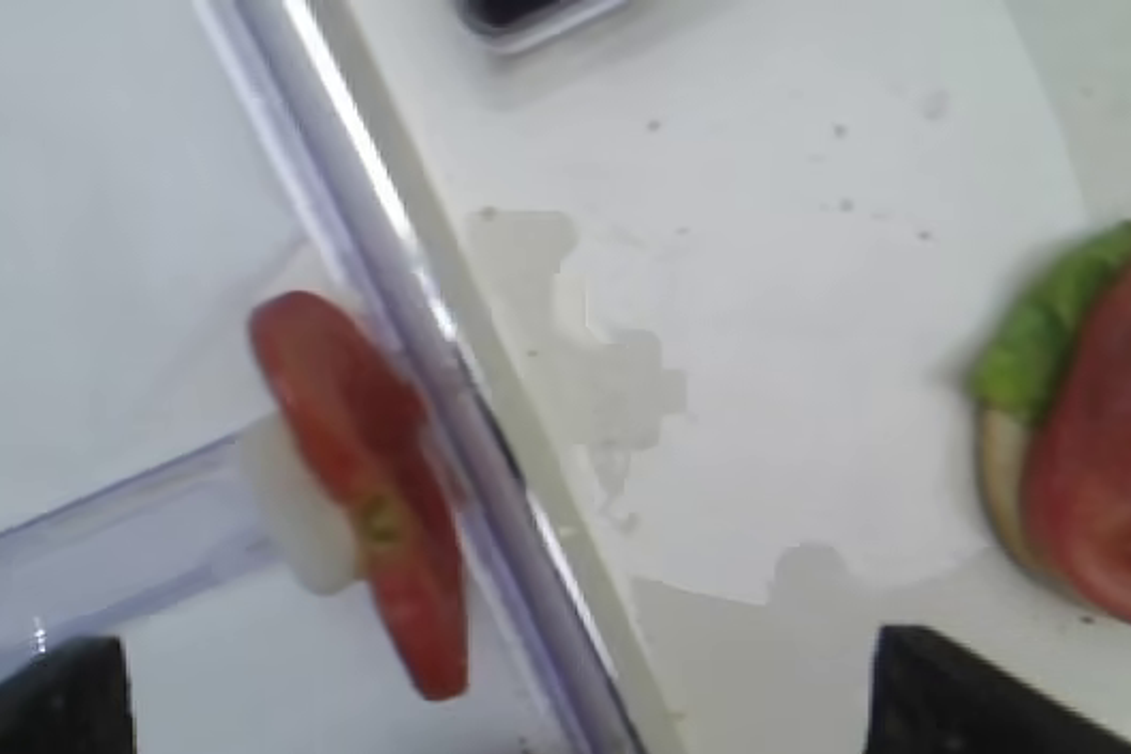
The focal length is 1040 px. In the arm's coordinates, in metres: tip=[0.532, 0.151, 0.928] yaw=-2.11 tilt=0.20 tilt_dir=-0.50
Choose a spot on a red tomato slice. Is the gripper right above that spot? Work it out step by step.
Red tomato slice: at (1102, 458)
Spot straight below the gripper: (497, 480)
Error right in the picture ≈ 0.136 m
Error up in the picture ≈ 0.008 m
Picture right, in the arm's axes = (cos(yaw), sin(yaw)) = (cos(-2.11), sin(-2.11)) = (-0.513, -0.858)
Picture up, in the arm's axes = (-sin(yaw), cos(yaw)) = (0.858, -0.513)
Move = error right × picture right + error up × picture up = 0.136 × (-0.513, -0.858) + 0.008 × (0.858, -0.513) = (-0.063, -0.121) m
Goal = tip + move = (0.532, 0.151) + (-0.063, -0.121) = (0.469, 0.030) m
Distance to move = √((-0.063)² + (-0.121)²) = 0.136 m
Lined up (within 0.02 m)? 0.136 ≥ 0.02, so no
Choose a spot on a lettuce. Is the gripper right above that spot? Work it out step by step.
Lettuce: at (1020, 368)
Spot straight below the gripper: (497, 480)
Error right in the picture ≈ 0.122 m
Error up in the picture ≈ 0.028 m
Picture right, in the arm's axes = (cos(yaw), sin(yaw)) = (cos(-2.11), sin(-2.11)) = (-0.513, -0.858)
Picture up, in the arm's axes = (-sin(yaw), cos(yaw)) = (0.858, -0.513)
Move = error right × picture right + error up × picture up = 0.122 × (-0.513, -0.858) + 0.028 × (0.858, -0.513) = (-0.039, -0.119) m
Goal = tip + move = (0.532, 0.151) + (-0.039, -0.119) = (0.493, 0.032) m
Distance to move = √((-0.039)² + (-0.119)²) = 0.125 m
Lined up (within 0.02 m)? 0.125 ≥ 0.02, so no
